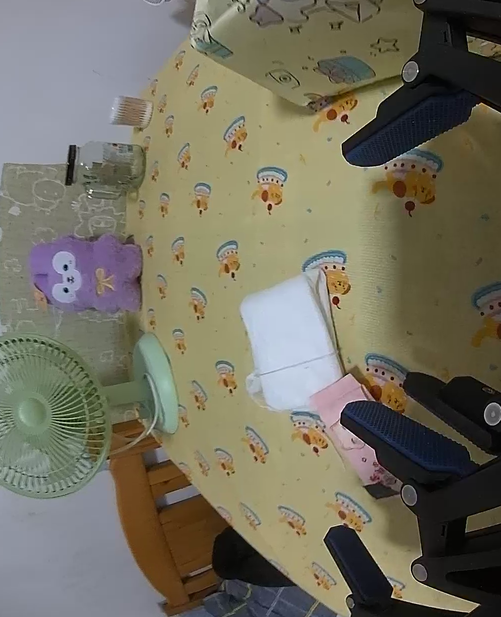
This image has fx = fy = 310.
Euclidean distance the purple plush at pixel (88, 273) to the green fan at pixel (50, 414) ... 25cm
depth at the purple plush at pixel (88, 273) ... 46cm
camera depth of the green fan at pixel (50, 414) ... 30cm
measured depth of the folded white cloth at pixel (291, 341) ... 19cm
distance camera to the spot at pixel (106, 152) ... 43cm
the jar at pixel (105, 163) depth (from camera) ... 43cm
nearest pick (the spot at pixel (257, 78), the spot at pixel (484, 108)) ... the spot at pixel (484, 108)
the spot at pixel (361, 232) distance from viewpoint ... 17cm
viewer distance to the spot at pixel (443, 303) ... 13cm
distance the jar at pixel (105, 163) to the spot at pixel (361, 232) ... 45cm
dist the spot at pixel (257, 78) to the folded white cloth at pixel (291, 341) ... 16cm
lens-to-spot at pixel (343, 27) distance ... 8cm
